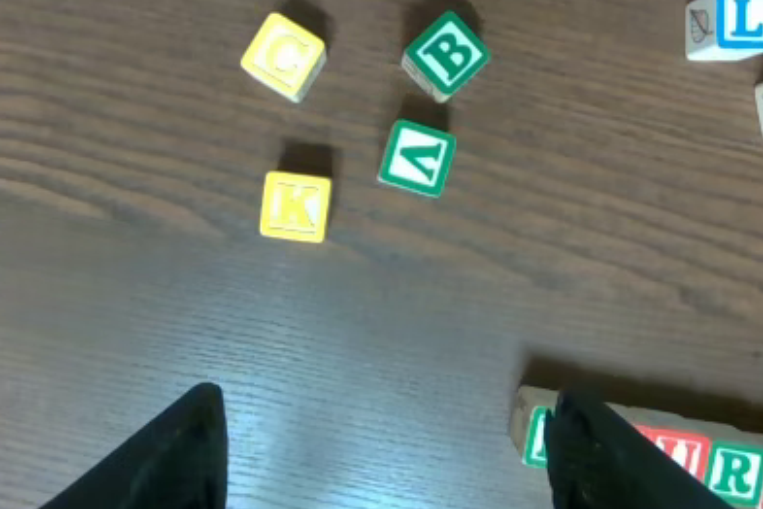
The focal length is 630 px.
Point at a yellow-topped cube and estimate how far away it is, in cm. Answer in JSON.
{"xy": [286, 57], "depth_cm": 29.3}
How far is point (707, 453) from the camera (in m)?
0.306
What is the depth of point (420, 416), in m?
0.330
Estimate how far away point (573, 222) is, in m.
0.331
